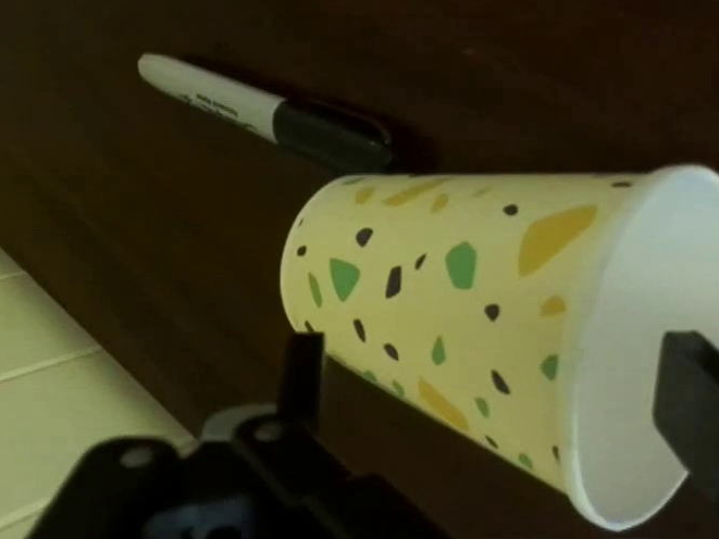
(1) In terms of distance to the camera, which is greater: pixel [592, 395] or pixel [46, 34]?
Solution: pixel [46, 34]
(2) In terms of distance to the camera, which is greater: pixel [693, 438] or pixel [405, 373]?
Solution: pixel [405, 373]
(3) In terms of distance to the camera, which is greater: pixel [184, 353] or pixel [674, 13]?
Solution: pixel [184, 353]
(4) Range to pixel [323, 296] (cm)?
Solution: approximately 22.9 centimeters
